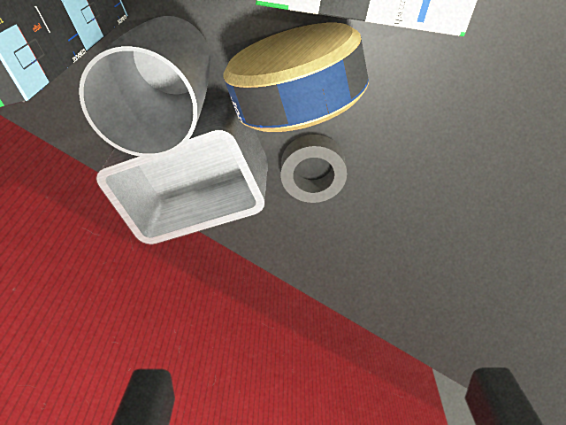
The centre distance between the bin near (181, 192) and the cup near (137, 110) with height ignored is 7.7 cm.
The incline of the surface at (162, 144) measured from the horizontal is 89 degrees.
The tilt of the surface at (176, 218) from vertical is 0 degrees.
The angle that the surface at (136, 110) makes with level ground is 86 degrees.
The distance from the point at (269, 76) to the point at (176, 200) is 16.7 cm.
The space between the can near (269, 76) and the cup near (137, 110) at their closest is 1.1 cm.
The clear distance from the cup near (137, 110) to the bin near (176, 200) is 0.8 cm.
